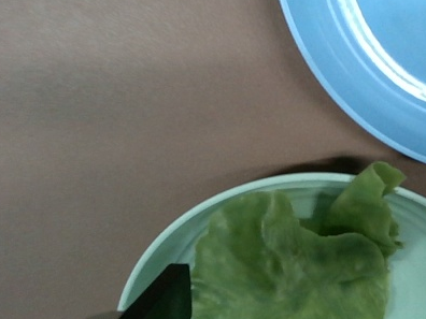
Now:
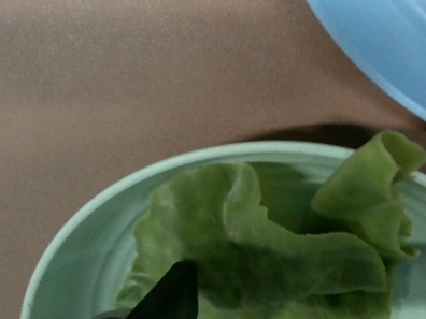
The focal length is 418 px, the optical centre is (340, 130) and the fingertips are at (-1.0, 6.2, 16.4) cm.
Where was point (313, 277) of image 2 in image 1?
[331, 269]
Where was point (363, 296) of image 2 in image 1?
[367, 281]
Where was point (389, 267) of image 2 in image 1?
[386, 257]
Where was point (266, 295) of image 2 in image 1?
[295, 287]
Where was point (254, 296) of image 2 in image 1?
[286, 289]
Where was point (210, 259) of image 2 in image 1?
[252, 263]
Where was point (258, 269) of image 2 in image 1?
[289, 267]
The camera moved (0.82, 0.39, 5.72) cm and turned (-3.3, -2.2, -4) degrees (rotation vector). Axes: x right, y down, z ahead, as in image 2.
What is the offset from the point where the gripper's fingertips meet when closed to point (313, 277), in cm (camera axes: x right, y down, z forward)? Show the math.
In image 1: (331, 269)
Lens distortion: small
With the camera's turn undone = (331, 269) rotated by (3.3, 2.2, 4) degrees = (338, 242)
Shift in y = 242 - 277 = -35 px
Pixels from centre = 242 - 130 = 112 px
Depth = (focal length * move down - pixels from centre * move ahead) / shift = (418 * 0.39 - 112 * 5.72) / (-35) = (163.02 - 640.64) / (-35) = -477.62 / (-35) = 13.6 cm
Right of the camera = (x - centre x) * depth / focal length = (313 - 340) * 13.6 / 418 = -0.9 cm
Down from the camera = (y - centre y) * depth / focal length = (277 - 130) * 13.6 / 418 = 4.8 cm
From the fingertips = (right, down, depth) - fingertips = (-0.9, 4.8, 13.6) - (-1.0, 6.2, 16.4) = (0.1, -1.4, -2.8) cm
If I closed now, would that point be between the fingertips? maybe
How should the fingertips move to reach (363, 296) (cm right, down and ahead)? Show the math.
In image 1: (367, 281)
Lens distortion: small
With the camera's turn undone = (367, 281) rotated by (3.3, 2.2, 4) degrees = (373, 257)
Shift in y = 257 - 296 = -39 px
Pixels from centre = 257 - 130 = 127 px
Depth = (focal length * move down - pixels from centre * move ahead) / shift = (418 * 0.39 - 127 * 5.72) / (-39) = (163.02 - 726.44) / (-39) = -563.42 / (-39) = 14.4 cm
Right of the camera = (x - centre x) * depth / focal length = (363 - 340) * 14.4 / 418 = 0.8 cm
Down from the camera = (y - centre y) * depth / focal length = (296 - 130) * 14.4 / 418 = 5.7 cm
From the fingertips = (right, down, depth) - fingertips = (0.8, 5.7, 14.4) - (-1.0, 6.2, 16.4) = (1.8, -0.5, -2.0) cm
If I closed now, would that point be between the fingertips? yes
